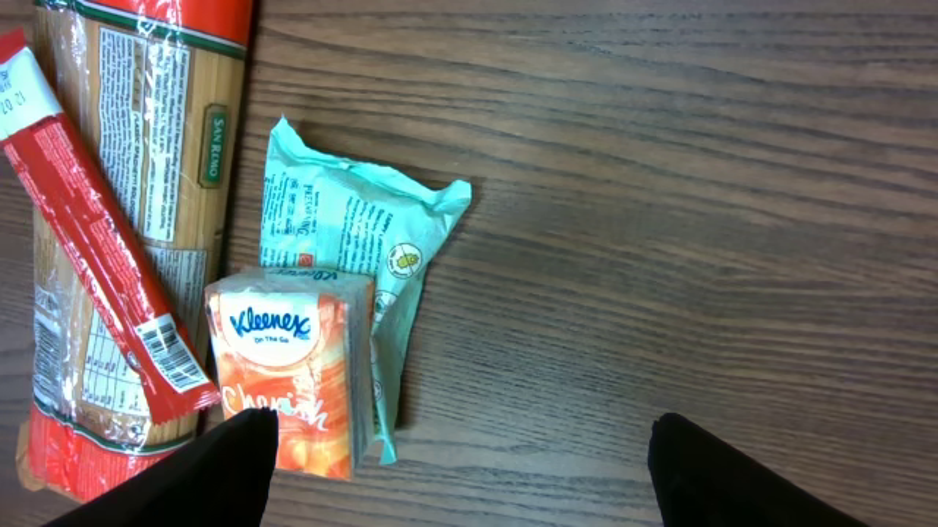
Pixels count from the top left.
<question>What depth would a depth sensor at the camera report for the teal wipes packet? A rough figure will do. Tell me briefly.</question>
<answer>Estimated at 17 centimetres.</answer>
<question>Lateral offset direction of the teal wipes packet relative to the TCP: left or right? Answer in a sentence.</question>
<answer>For the teal wipes packet, it's left.</answer>
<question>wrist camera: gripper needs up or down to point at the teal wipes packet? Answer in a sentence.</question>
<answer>The gripper should go up.</answer>
